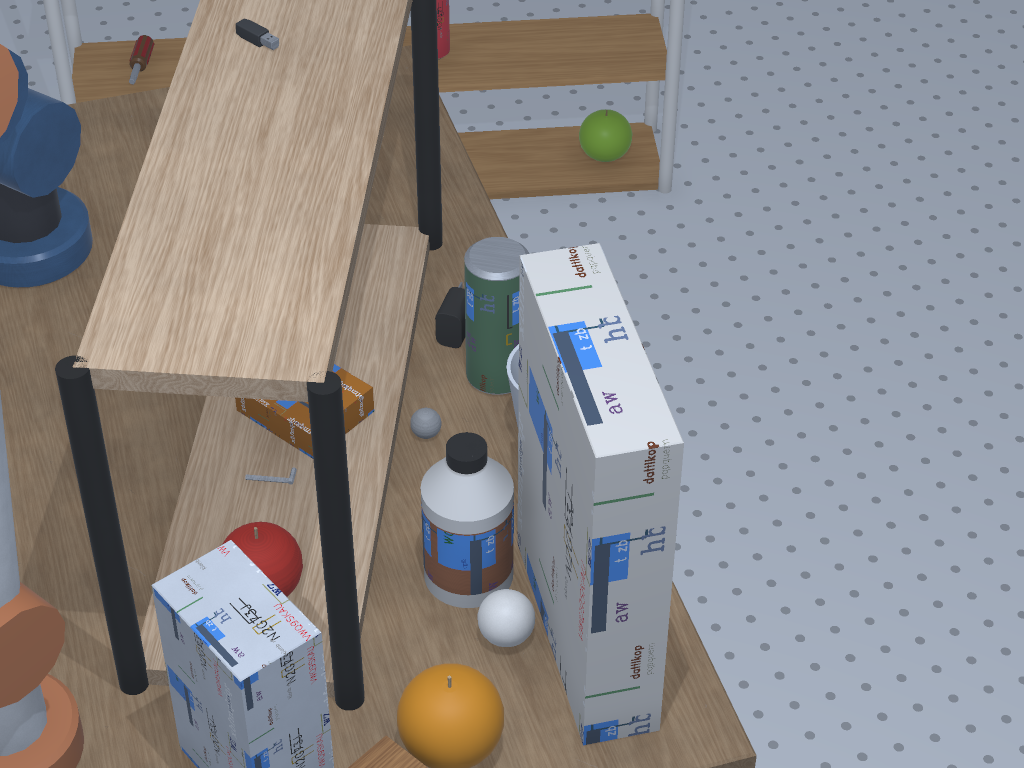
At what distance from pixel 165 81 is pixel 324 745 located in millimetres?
1745

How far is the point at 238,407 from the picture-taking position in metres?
1.701

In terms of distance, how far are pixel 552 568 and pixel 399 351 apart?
13.16 inches

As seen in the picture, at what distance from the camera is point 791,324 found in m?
2.923

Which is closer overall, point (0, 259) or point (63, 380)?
point (63, 380)

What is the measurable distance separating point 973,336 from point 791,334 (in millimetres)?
253

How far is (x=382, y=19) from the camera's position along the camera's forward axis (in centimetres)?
158.6

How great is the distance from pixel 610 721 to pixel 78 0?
2353 millimetres

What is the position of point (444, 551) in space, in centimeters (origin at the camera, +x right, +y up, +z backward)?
(-5.0, -12.4, -154.0)

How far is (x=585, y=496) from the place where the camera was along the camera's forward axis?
1.333m

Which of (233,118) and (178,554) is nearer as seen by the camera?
(233,118)

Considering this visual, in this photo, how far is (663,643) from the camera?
1427 mm

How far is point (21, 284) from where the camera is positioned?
1.835m

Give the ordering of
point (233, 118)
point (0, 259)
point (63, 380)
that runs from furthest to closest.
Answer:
1. point (0, 259)
2. point (233, 118)
3. point (63, 380)

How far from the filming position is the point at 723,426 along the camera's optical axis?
2777mm

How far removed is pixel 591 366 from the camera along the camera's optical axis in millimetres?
1342

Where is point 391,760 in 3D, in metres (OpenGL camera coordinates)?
(-0.082, -0.257, -1.425)
